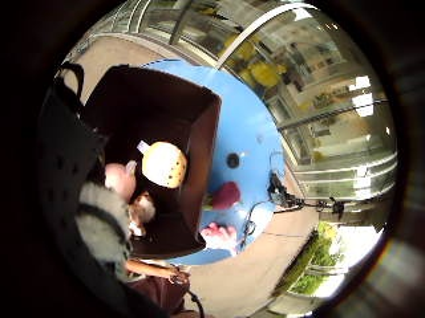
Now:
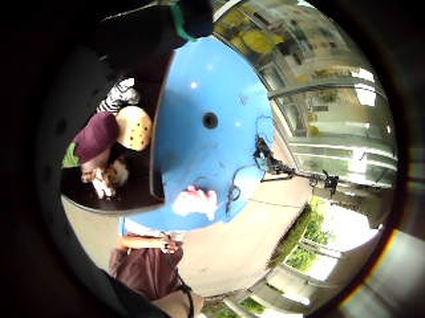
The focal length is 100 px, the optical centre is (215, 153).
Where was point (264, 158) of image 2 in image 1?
[279, 194]
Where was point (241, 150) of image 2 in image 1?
[257, 186]
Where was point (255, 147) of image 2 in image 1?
[269, 183]
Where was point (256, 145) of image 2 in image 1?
[271, 181]
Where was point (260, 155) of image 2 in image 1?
[275, 191]
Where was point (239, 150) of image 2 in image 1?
[256, 187]
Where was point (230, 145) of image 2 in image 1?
[248, 182]
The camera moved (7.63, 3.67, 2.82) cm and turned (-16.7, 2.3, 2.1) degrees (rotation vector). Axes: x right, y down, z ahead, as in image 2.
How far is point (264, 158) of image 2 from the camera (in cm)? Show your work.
In image 1: (279, 194)
Lens distortion: too large to triangulate
Estimated depth ≈ 51.2 cm
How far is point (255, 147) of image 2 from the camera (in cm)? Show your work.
In image 1: (269, 183)
Lens distortion: too large to triangulate
Estimated depth ≈ 56.4 cm
